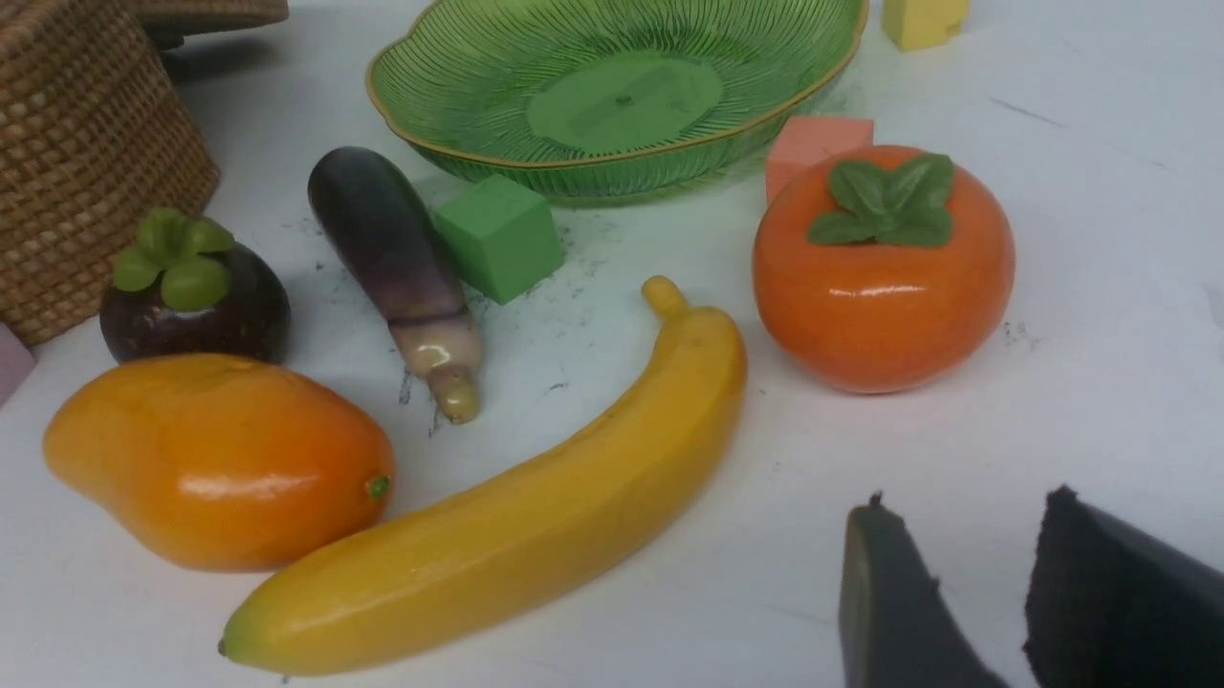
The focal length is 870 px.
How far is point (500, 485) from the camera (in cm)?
23.9
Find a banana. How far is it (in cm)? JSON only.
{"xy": [448, 569], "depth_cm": 22.4}
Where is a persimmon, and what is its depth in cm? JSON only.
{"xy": [885, 245], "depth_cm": 26.1}
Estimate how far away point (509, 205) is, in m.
0.350
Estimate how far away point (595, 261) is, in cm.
37.5
